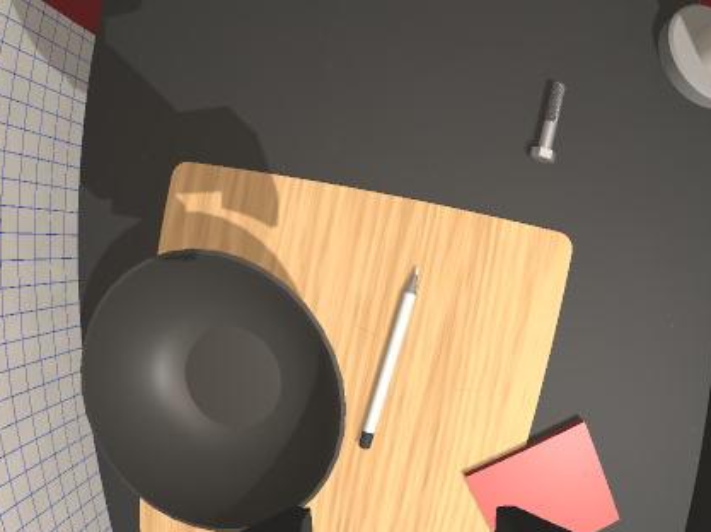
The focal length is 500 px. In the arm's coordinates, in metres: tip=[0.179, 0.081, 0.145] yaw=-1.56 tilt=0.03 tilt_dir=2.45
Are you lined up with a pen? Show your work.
Pen: pixel (389, 362)
Where the gripper would land: (409, 359)
Offset right in the image ~ -0.013 m
Offset up in the image ~ 0.000 m
Image right, in the arm's axes = (cos(yaw), sin(yaw)) = (cos(-1.56), sin(-1.56)) = (0.011, -1.000)
Image up, in the arm's axes = (-sin(yaw), cos(yaw)) = (1.000, 0.011)
Move = offset right * image right + offset up * image up = -0.013 * (0.011, -1.000) + 0.000 * (1.000, 0.011) = (0.000, 0.013) m
Goal = tip + move = (0.179, 0.081) + (0.000, 0.013) = (0.179, 0.094) m
Distance to move = sqrt(0.000**2 + 0.013**2) = 0.013 m
Lined up (within 0.02 m)? 0.013 < 0.02, so yes
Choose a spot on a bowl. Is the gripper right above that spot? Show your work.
Bowl: pixel (212, 389)
Where the gripper would land: (409, 359)
Offset right in the image ~ -0.152 m
Offset up in the image ~ -0.024 m
Image right, in the arm's axes = (cos(yaw), sin(yaw)) = (cos(-1.56), sin(-1.56)) = (0.011, -1.000)
Image up, in the arm's axes = (-sin(yaw), cos(yaw)) = (1.000, 0.011)
Move = offset right * image right + offset up * image up = -0.152 * (0.011, -1.000) + (-0.024) * (1.000, 0.011) = (-0.026, 0.152) m
Goal = tip + move = (0.179, 0.081) + (-0.026, 0.152) = (0.153, 0.233) m
Distance to move = sqrt((-0.026)**2 + 0.152**2) = 0.154 m
Lined up (within 0.02 m)? 0.154 >= 0.02, so no
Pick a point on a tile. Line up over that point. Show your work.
Tile: pixel (549, 481)
Where the gripper would land: (409, 359)
Offset right in the image ~ 0.111 m
Offset up in the image ~ -0.097 m
Image right, in the arm's axes = (cos(yaw), sin(yaw)) = (cos(-1.56), sin(-1.56)) = (0.011, -1.000)
Image up, in the arm's axes = (-sin(yaw), cos(yaw)) = (1.000, 0.011)
Move = offset right * image right + offset up * image up = 0.111 * (0.011, -1.000) + (-0.097) * (1.000, 0.011) = (-0.096, -0.112) m
Goal = tip + move = (0.179, 0.081) + (-0.096, -0.112) = (0.083, -0.031) m
Distance to move = sqrt((-0.096)**2 + (-0.112)**2) = 0.148 m
Lined up before the move (within 0.02 m)? 0.148 >= 0.02, so no
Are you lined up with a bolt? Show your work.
Bolt: pixel (549, 127)
Where the gripper would land: (409, 359)
Offset right in the image ~ 0.102 m
Offset up in the image ~ 0.171 m
Image right, in the arm's axes = (cos(yaw), sin(yaw)) = (cos(-1.56), sin(-1.56)) = (0.011, -1.000)
Image up, in the arm's axes = (-sin(yaw), cos(yaw)) = (1.000, 0.011)
Move = offset right * image right + offset up * image up = 0.102 * (0.011, -1.000) + 0.171 * (1.000, 0.011) = (0.172, -0.100) m
Goal = tip + move = (0.179, 0.081) + (0.172, -0.100) = (0.351, -0.019) m
Distance to move = sqrt(0.172**2 + (-0.100)**2) = 0.199 m
Lined up (within 0.02 m)? 0.199 >= 0.02, so no
